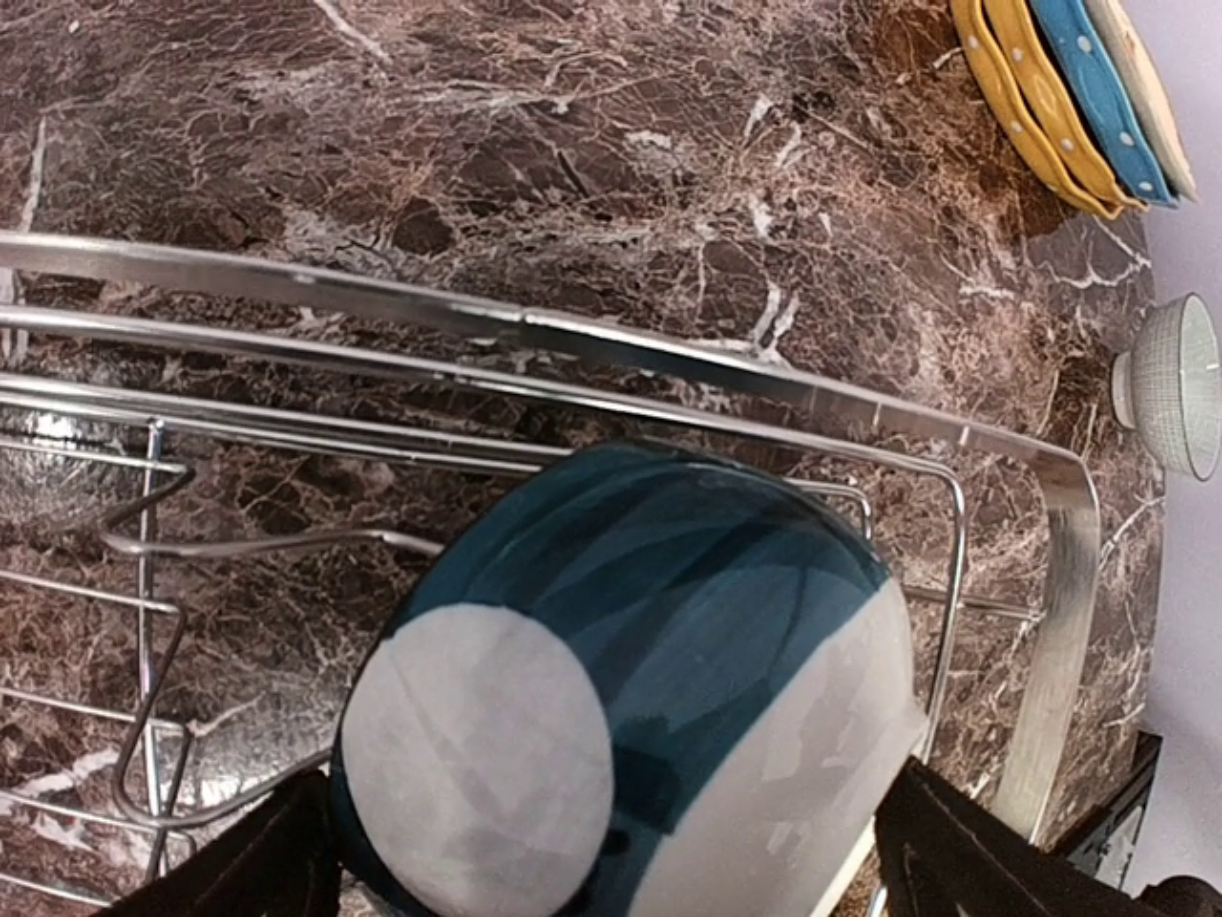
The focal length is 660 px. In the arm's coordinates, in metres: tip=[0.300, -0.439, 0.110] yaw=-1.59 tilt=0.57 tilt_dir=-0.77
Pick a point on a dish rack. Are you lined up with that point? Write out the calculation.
Dish rack: at (319, 438)
Going straight down, the gripper lands at: (610, 808)
Error right in the picture ≈ -0.040 m
Error up in the picture ≈ 0.061 m
Picture right, in the arm's axes = (cos(yaw), sin(yaw)) = (cos(-1.59), sin(-1.59)) = (-0.019, -1.000)
Picture up, in the arm's axes = (-sin(yaw), cos(yaw)) = (1.000, -0.019)
Move = error right × picture right + error up × picture up = -0.040 × (-0.019, -1.000) + 0.061 × (1.000, -0.019) = (0.062, 0.039) m
Target = tip + move = (0.300, -0.439) + (0.062, 0.039) = (0.362, -0.400) m
Length of the move = √(0.062² + 0.039²) = 0.073 m
Lined up (within 0.02 m)? 0.073 ≥ 0.02, so no
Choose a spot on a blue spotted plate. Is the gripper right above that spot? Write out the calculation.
Blue spotted plate: at (1089, 67)
Going straight down, the gripper lands at: (610, 808)
Error right in the picture ≈ 0.249 m
Error up in the picture ≈ 0.226 m
Picture right, in the arm's axes = (cos(yaw), sin(yaw)) = (cos(-1.59), sin(-1.59)) = (-0.019, -1.000)
Picture up, in the arm's axes = (-sin(yaw), cos(yaw)) = (1.000, -0.019)
Move = error right × picture right + error up × picture up = 0.249 × (-0.019, -1.000) + 0.226 × (1.000, -0.019) = (0.221, -0.253) m
Target = tip + move = (0.300, -0.439) + (0.221, -0.253) = (0.521, -0.692) m
Length of the move = √(0.221² + (-0.253)²) = 0.336 m
Lined up (within 0.02 m)? 0.336 ≥ 0.02, so no
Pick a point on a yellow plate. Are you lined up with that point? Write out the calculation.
Yellow plate: at (982, 48)
Going straight down, the gripper lands at: (610, 808)
Error right in the picture ≈ 0.240 m
Error up in the picture ≈ 0.256 m
Picture right, in the arm's axes = (cos(yaw), sin(yaw)) = (cos(-1.59), sin(-1.59)) = (-0.019, -1.000)
Picture up, in the arm's axes = (-sin(yaw), cos(yaw)) = (1.000, -0.019)
Move = error right × picture right + error up × picture up = 0.240 × (-0.019, -1.000) + 0.256 × (1.000, -0.019) = (0.251, -0.245) m
Target = tip + move = (0.300, -0.439) + (0.251, -0.245) = (0.551, -0.684) m
Length of the move = √(0.251² + (-0.245)²) = 0.351 m
Lined up (within 0.02 m)? 0.351 ≥ 0.02, so no
